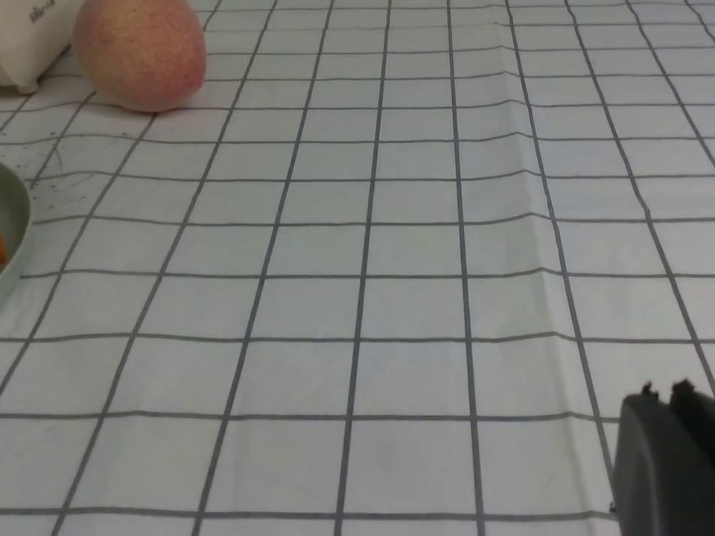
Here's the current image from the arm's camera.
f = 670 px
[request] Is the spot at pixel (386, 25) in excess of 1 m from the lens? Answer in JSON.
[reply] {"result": false}
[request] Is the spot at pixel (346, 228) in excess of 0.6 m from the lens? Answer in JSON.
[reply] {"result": false}
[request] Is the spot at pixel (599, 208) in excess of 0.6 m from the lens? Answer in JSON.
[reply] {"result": false}
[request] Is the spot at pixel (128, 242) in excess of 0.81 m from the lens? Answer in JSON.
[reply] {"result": false}
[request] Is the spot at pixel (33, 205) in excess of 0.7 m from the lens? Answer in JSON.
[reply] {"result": false}
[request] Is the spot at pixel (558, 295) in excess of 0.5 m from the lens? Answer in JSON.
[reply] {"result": false}
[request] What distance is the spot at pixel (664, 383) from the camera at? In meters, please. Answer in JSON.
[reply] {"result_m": 0.255}
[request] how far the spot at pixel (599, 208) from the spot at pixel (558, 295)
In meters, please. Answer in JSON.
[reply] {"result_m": 0.070}
